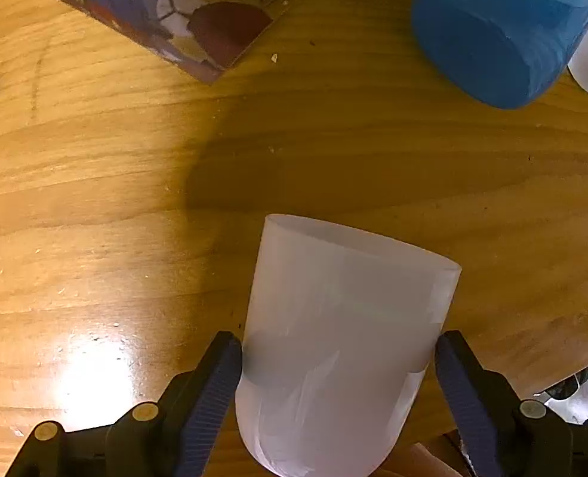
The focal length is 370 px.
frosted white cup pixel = (339, 352)
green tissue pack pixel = not in view
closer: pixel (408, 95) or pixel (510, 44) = pixel (510, 44)
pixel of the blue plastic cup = (507, 5)
